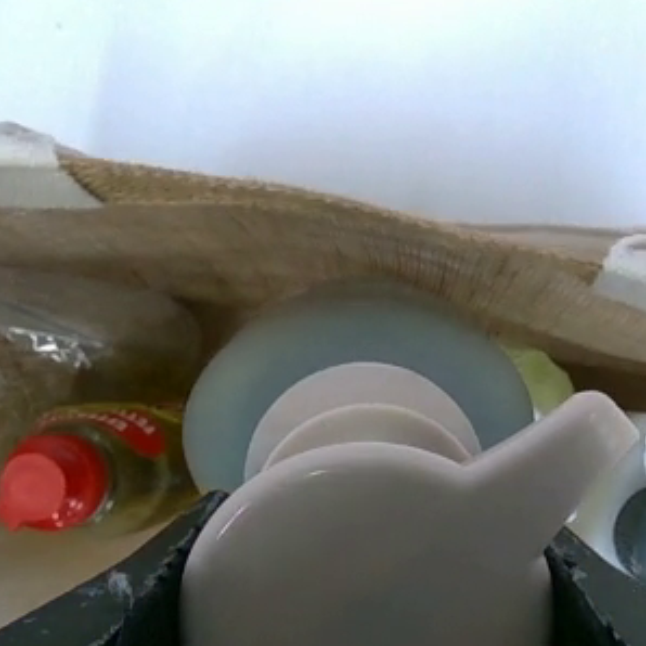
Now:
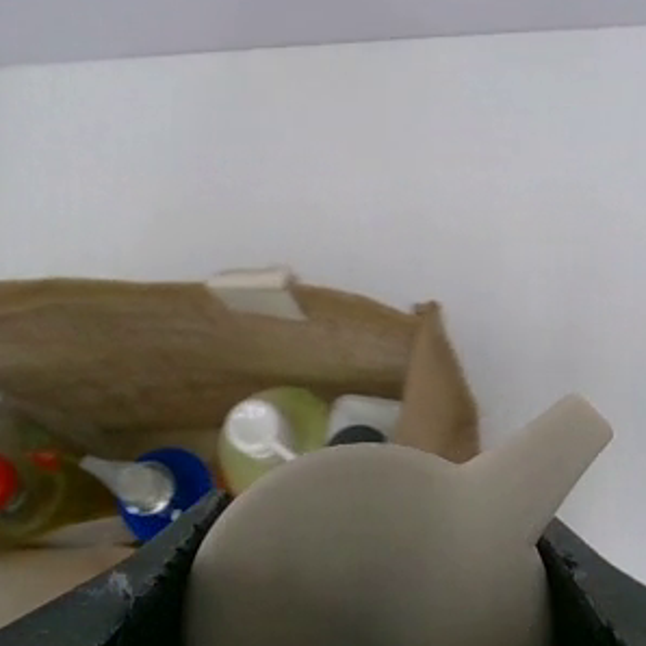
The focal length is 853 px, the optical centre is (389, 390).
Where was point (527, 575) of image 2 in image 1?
on the gripper
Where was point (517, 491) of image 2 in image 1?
moved
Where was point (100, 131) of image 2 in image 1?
out of view
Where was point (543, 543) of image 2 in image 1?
on the gripper
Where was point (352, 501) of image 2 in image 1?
moved
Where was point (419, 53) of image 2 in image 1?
out of view
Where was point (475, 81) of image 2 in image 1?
out of view
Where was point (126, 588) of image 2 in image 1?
on the gripper
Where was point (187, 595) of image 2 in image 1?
on the gripper
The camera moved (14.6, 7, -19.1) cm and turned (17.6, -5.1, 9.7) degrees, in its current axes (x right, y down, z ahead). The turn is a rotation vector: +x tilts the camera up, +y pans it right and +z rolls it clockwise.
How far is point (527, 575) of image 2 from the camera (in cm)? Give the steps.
In image 1: it moves with the camera, so can't triangulate
Estimated depth ≈ 10.7 cm
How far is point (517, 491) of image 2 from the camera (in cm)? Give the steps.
In image 1: it moved, so can't triangulate
Estimated depth ≈ 10.8 cm
